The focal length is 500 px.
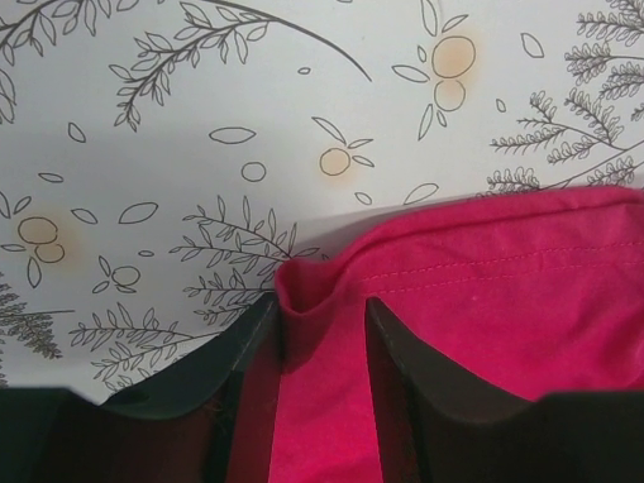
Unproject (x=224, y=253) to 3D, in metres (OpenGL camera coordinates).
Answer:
(-0.027, -0.003, -0.140)

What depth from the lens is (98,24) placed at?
0.358 ft

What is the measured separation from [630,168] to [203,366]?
15.4 centimetres

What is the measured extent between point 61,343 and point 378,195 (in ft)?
0.33

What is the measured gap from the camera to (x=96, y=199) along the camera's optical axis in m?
0.12

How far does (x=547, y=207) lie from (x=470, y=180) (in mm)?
30

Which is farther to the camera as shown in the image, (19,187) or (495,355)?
(495,355)

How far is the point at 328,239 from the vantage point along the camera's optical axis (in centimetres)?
14.7

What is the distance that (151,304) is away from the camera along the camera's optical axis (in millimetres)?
141

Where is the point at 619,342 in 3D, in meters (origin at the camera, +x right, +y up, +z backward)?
(0.111, -0.038, -0.183)

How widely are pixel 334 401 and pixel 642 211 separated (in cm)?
12.3

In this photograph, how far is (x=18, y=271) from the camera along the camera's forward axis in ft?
0.42

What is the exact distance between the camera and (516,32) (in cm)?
13.5

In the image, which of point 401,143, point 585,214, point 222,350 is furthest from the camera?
point 585,214

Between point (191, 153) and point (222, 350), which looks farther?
point (191, 153)

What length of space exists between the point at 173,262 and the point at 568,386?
0.516ft

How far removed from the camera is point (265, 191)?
136mm

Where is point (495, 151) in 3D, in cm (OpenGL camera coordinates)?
(5.2, 2.7, -14.9)

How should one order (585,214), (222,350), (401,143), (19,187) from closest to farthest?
1. (222,350)
2. (19,187)
3. (401,143)
4. (585,214)

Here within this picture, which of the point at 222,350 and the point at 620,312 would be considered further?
the point at 620,312

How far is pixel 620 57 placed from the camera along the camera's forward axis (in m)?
0.15

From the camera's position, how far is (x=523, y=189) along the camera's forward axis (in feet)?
0.52

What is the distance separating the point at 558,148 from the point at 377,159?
6.1 cm
